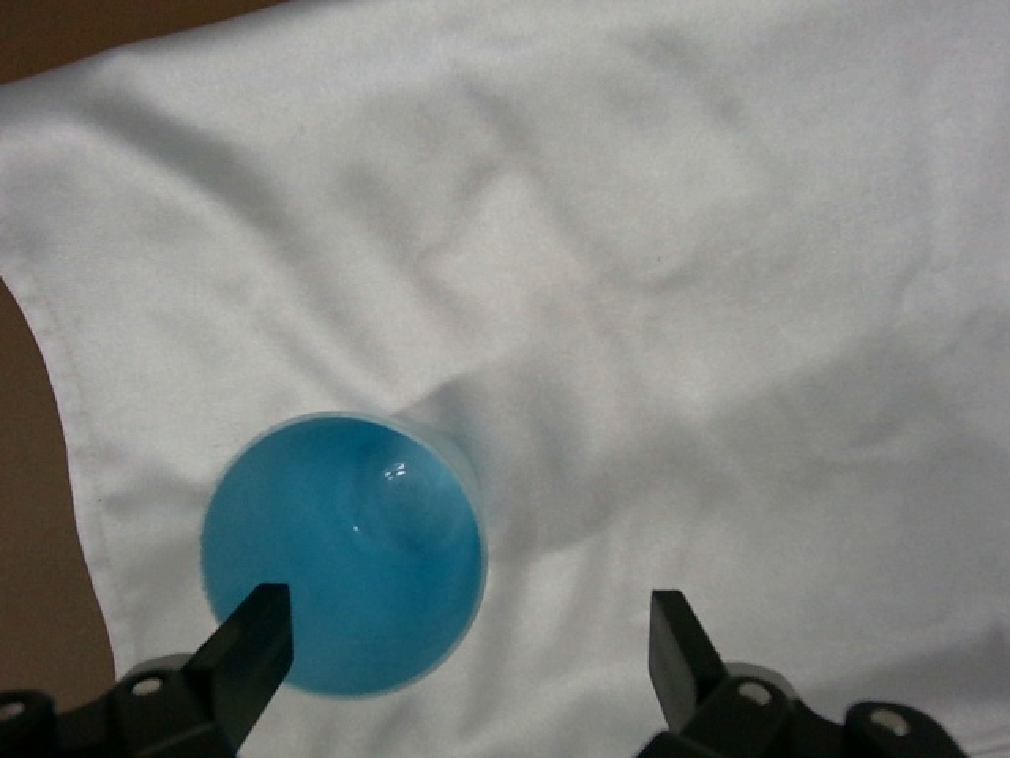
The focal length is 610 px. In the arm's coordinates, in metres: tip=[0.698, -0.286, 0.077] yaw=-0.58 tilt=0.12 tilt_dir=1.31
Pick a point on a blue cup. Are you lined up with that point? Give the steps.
Blue cup: at (349, 509)
Where the gripper would land: (477, 598)
Error right in the picture ≈ -0.056 m
Error up in the picture ≈ 0.017 m
Picture right, in the arm's axes = (cos(yaw), sin(yaw)) = (cos(-0.58), sin(-0.58)) = (0.836, -0.548)
Picture up, in the arm's axes = (-sin(yaw), cos(yaw)) = (0.548, 0.836)
Move = error right × picture right + error up × picture up = -0.056 × (0.836, -0.548) + 0.017 × (0.548, 0.836) = (-0.037, 0.045) m
Target = tip + move = (0.698, -0.286) + (-0.037, 0.045) = (0.661, -0.241) m
Distance to move = √((-0.037)² + 0.045²) = 0.058 m
Lined up (within 0.02 m)? 0.058 ≥ 0.02, so no
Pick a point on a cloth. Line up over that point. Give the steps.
Cloth: at (671, 253)
Where the gripper would land: (477, 598)
Error right in the picture ≈ 0.072 m
Error up in the picture ≈ 0.114 m
Picture right, in the arm's axes = (cos(yaw), sin(yaw)) = (cos(-0.58), sin(-0.58)) = (0.836, -0.548)
Picture up, in the arm's axes = (-sin(yaw), cos(yaw)) = (0.548, 0.836)
Move = error right × picture right + error up × picture up = 0.072 × (0.836, -0.548) + 0.114 × (0.548, 0.836) = (0.123, 0.056) m
Target = tip + move = (0.698, -0.286) + (0.123, 0.056) = (0.821, -0.230) m
Distance to move = √(0.123² + 0.056²) = 0.135 m
Lined up already (within 0.02 m)? 0.135 ≥ 0.02, so no
